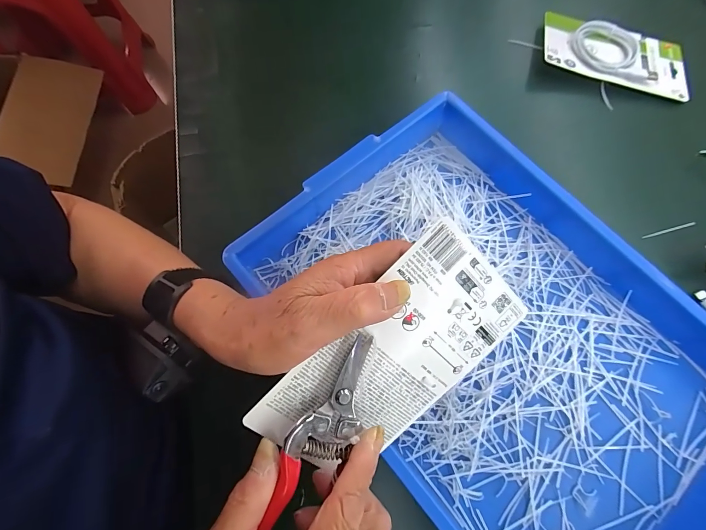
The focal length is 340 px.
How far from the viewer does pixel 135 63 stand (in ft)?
3.985

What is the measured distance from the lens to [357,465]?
0.661ft

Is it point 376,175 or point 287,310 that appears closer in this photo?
point 287,310

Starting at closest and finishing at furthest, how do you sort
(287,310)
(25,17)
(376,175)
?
(287,310) → (376,175) → (25,17)

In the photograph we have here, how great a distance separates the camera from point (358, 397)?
0.750 ft

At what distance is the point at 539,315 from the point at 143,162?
83.1 cm

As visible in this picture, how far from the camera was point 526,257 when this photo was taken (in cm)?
33.8

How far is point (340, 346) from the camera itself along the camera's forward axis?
214 millimetres

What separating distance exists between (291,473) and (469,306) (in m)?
0.150

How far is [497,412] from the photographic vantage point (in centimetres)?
29.7

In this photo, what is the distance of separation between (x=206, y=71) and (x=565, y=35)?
1.395 ft

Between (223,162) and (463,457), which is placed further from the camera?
(223,162)

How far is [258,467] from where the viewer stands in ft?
0.673

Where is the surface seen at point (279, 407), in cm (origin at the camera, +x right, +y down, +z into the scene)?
(-4.6, 9.0, 21.7)

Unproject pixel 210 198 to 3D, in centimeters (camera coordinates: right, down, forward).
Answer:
(-15.7, -7.3, 37.5)

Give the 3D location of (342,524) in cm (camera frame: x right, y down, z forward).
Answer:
(-0.6, 13.6, 18.1)

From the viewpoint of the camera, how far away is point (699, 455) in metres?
0.287

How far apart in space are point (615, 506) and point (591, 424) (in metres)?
0.063

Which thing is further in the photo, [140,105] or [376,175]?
[140,105]

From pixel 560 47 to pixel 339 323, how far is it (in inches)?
16.64

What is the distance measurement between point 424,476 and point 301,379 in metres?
0.155

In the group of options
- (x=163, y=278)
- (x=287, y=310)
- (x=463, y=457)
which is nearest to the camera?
(x=287, y=310)

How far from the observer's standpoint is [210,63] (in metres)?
0.417
